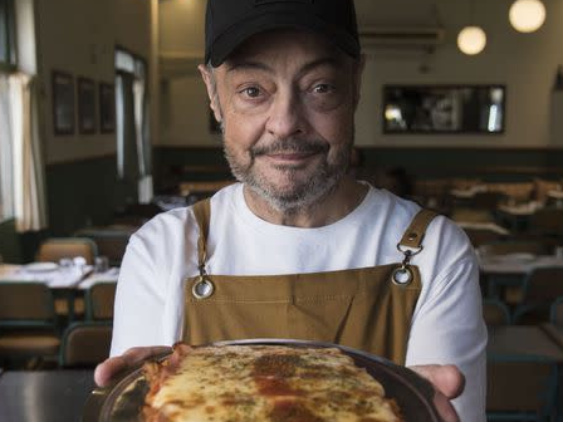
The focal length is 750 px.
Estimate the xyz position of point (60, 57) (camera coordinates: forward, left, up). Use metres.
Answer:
(6.97, 2.03, 1.42)

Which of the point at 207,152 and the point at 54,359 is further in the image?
the point at 207,152

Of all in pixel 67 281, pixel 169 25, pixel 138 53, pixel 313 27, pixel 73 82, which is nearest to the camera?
pixel 313 27

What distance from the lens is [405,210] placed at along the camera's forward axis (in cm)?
133

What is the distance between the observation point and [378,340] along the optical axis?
122cm

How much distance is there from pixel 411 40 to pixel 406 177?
7.33ft

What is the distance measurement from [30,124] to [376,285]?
5409mm

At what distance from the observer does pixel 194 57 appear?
12210 mm

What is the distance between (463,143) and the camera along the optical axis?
12.6 m

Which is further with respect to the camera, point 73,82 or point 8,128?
point 73,82

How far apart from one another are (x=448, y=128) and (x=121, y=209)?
5.90 metres

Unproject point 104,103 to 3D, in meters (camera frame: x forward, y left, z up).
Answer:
(8.72, 2.04, 1.24)

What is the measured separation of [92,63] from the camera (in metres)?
8.06

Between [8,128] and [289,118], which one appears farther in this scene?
[8,128]

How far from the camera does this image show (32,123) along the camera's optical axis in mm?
6123

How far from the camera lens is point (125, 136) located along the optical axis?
32.4ft

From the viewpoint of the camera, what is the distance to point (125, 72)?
10.0 meters

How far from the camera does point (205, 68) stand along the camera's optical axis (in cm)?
134

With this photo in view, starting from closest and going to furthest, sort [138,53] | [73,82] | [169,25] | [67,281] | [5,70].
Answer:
[67,281] → [5,70] → [73,82] → [138,53] → [169,25]

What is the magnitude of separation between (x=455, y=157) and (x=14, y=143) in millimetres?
8250

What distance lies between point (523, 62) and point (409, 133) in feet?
7.23

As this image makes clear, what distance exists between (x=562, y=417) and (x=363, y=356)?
2.80 m

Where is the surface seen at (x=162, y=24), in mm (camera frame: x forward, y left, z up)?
(12332, 1938, 3048)
